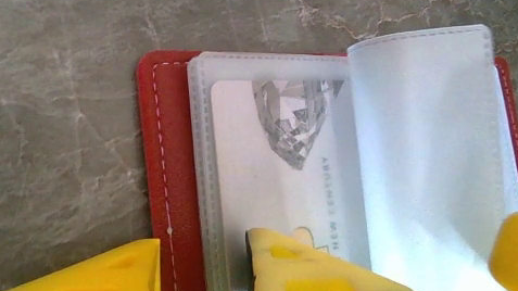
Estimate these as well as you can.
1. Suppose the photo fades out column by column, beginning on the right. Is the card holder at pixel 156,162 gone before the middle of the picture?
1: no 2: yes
1
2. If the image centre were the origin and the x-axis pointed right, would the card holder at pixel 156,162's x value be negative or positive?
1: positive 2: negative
2
